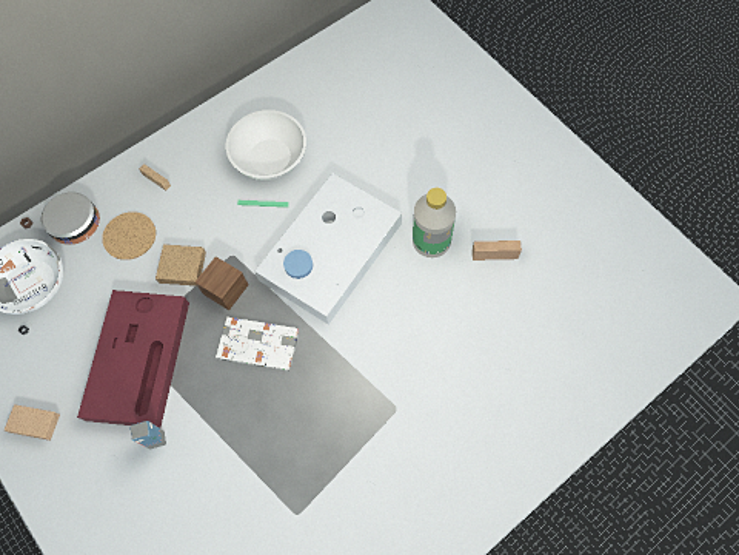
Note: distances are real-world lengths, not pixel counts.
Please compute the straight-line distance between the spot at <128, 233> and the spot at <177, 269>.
121 millimetres.
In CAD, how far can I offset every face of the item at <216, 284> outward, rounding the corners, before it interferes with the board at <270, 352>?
13 millimetres.
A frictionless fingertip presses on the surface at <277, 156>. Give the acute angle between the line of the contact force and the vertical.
0°.
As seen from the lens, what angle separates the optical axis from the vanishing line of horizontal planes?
67°.
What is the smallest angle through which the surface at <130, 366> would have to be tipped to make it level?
0°.
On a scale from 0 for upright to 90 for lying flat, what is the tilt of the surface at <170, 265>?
90°.
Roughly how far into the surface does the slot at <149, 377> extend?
21 millimetres.
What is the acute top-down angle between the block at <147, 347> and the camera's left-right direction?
84°.
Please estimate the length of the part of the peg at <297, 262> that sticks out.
11 millimetres.
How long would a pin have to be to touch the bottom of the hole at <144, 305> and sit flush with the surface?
6 millimetres.
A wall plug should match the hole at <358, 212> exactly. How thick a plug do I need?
21 millimetres.
